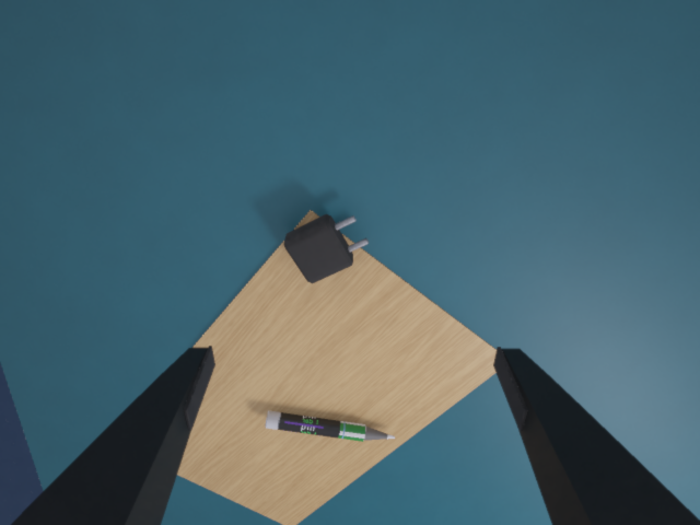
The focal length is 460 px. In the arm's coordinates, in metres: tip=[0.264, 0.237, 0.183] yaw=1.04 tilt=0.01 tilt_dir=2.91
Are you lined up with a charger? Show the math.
Charger: at (322, 247)
Spot straight below the gripper: (351, 159)
Gap right in the picture ~ -0.020 m
Gap up in the picture ~ -0.053 m
Picture right, in the arm's axes = (cos(yaw), sin(yaw)) = (cos(1.04), sin(1.04)) = (0.506, 0.862)
Picture up, in the arm's axes = (-sin(yaw), cos(yaw)) = (-0.862, 0.506)
Move = gap right * picture right + gap up * picture up = -0.020 * (0.506, 0.862) + (-0.053) * (-0.862, 0.506) = (0.036, -0.044) m
Target = tip + move = (0.264, 0.237) + (0.036, -0.044) = (0.300, 0.193) m
Distance to move = sqrt(0.036**2 + (-0.044)**2) = 0.057 m
Lined up (within 0.02 m)? 0.057 >= 0.02, so no
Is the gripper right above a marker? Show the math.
Marker: at (323, 427)
Spot straight below the gripper: (351, 159)
Gap right in the picture ~ -0.024 m
Gap up in the picture ~ -0.234 m
Picture right, in the arm's axes = (cos(yaw), sin(yaw)) = (cos(1.04), sin(1.04)) = (0.506, 0.862)
Picture up, in the arm's axes = (-sin(yaw), cos(yaw)) = (-0.862, 0.506)
Move = gap right * picture right + gap up * picture up = -0.024 * (0.506, 0.862) + (-0.234) * (-0.862, 0.506) = (0.190, -0.139) m
Target = tip + move = (0.264, 0.237) + (0.190, -0.139) = (0.454, 0.098) m
Distance to move = sqrt(0.190**2 + (-0.139)**2) = 0.235 m
Lined up (within 0.02 m)? 0.235 >= 0.02, so no
